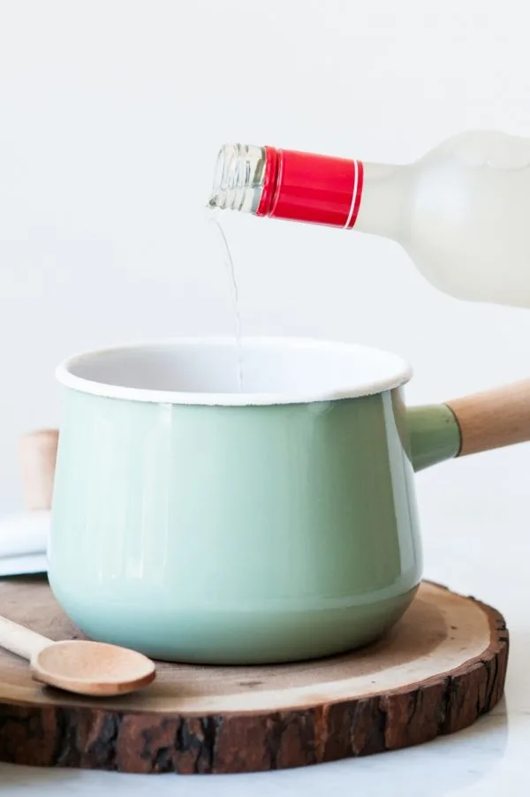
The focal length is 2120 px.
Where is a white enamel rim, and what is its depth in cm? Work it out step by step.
Position in the image: (238, 399)
Endpoints: (56, 375), (411, 370)
Size in pixels = sqrt((411 - 56)^2 + (375 - 370)^2) = 355 px
Real size ≈ 15.0 cm
Depth = focal length * real size / size in pixels = 2120 * 15.0 / 355 = 89.6 cm
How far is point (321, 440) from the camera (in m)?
0.888
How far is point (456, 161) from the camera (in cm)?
96.5
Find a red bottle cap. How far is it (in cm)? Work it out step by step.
Position in the image: (311, 188)
Endpoints: (263, 180), (360, 196)
Size in pixels = sqrt((360 - 263)^2 + (196 - 180)^2) = 98 px
Real size ≈ 4.2 cm
Depth = focal length * real size / size in pixels = 2120 * 4.2 / 98 = 90.9 cm
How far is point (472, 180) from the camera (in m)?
0.959
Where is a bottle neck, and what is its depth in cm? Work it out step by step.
Position in the image: (310, 189)
Endpoints: (216, 173), (405, 203)
Size in pixels = sqrt((405 - 216)^2 + (203 - 173)^2) = 191 px
Real size ≈ 8.2 cm
Depth = focal length * real size / size in pixels = 2120 * 8.2 / 191 = 91.0 cm
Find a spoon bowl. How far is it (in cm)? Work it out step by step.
Position in the image: (92, 668)
Endpoints: (30, 663), (155, 673)
Size in pixels = sqrt((155 - 30)^2 + (673 - 663)^2) = 125 px
Real size ≈ 5.1 cm
Depth = focal length * real size / size in pixels = 2120 * 5.1 / 125 = 86.5 cm
